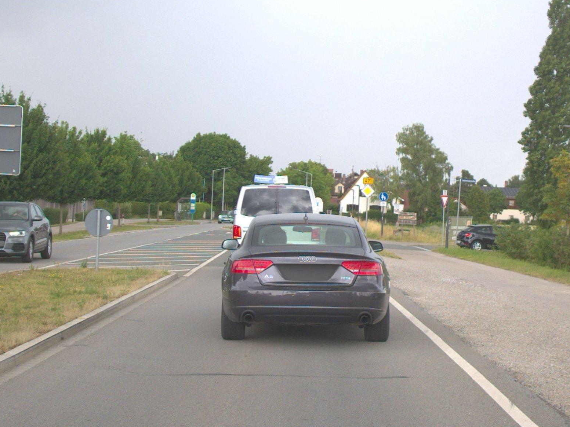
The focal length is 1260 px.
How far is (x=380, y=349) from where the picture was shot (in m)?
13.1

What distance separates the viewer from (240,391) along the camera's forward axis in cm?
1000

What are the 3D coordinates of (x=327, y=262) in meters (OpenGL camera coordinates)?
(0.42, -0.49, -12.62)

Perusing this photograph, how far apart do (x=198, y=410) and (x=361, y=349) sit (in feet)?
14.2

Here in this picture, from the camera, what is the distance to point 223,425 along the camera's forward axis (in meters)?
8.54

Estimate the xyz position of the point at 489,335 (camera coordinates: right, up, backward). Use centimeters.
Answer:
(258, -153, -1591)

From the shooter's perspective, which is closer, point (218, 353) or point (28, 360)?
point (28, 360)

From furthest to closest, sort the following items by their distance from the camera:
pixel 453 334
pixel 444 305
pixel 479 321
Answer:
pixel 444 305, pixel 479 321, pixel 453 334

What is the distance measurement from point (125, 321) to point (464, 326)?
4.57 m

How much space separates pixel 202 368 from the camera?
37.8 feet

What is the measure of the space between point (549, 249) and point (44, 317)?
37253mm

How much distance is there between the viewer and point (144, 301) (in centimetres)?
1917

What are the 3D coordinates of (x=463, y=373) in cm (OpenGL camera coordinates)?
(163, -145, -1153)

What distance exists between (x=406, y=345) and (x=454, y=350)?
2.03 feet

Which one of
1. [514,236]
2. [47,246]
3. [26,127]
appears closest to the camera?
[47,246]

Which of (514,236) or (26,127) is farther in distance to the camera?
(514,236)

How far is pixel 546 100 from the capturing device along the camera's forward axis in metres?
70.4

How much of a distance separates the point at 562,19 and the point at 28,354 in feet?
206

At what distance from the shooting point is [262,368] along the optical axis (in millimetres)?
11541

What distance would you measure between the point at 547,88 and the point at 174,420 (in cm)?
6383

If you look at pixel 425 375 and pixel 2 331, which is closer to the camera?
pixel 425 375

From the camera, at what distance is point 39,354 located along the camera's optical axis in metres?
11.9

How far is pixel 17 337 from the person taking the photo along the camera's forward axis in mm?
12710
